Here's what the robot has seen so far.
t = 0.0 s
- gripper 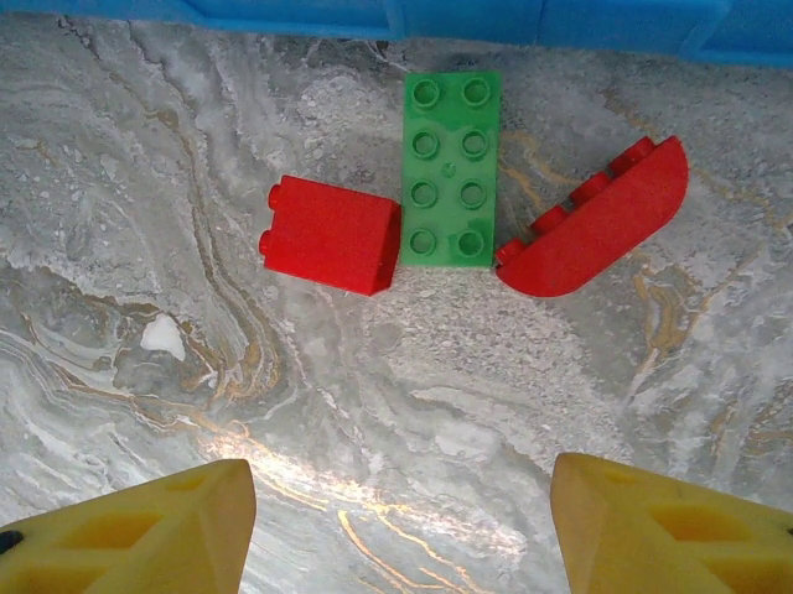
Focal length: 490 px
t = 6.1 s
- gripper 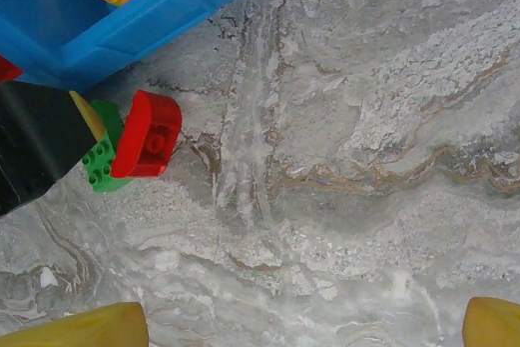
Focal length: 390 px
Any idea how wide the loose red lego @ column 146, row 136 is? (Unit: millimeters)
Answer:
36 mm
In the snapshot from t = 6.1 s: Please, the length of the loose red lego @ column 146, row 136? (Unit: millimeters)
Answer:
59 mm
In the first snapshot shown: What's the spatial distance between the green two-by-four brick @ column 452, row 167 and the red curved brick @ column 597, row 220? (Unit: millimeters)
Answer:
49 mm
